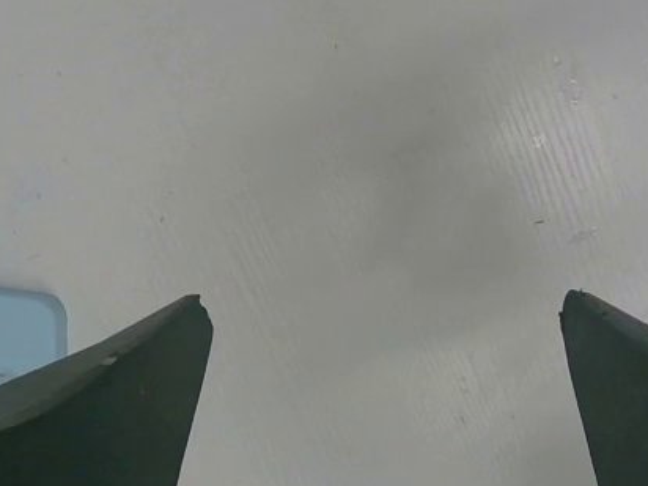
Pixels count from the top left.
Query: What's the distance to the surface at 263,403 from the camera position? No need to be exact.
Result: 37 cm
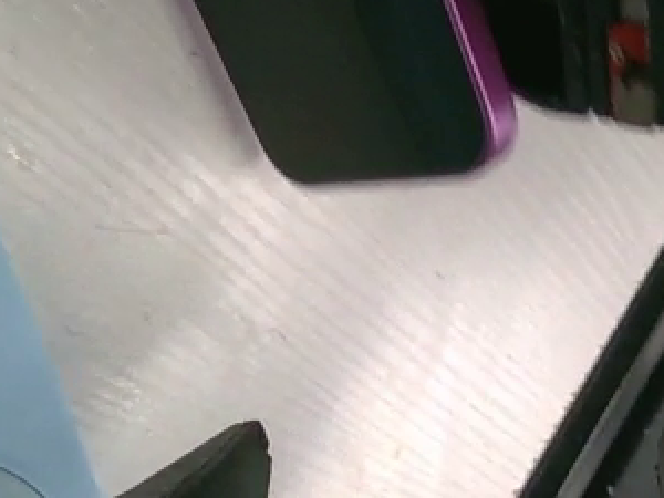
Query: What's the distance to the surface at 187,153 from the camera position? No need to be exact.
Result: 20 cm
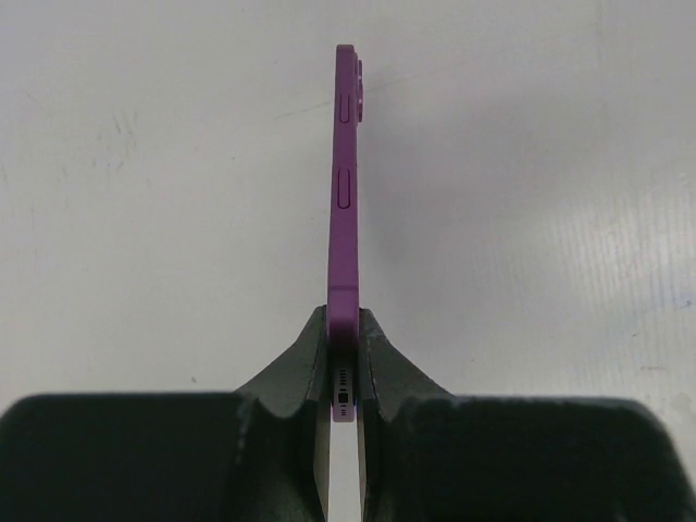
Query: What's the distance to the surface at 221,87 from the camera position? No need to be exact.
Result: 29 cm
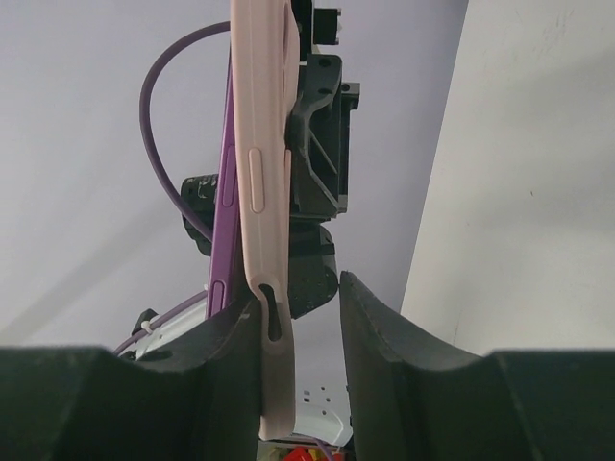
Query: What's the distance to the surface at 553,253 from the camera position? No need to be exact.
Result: 39 cm
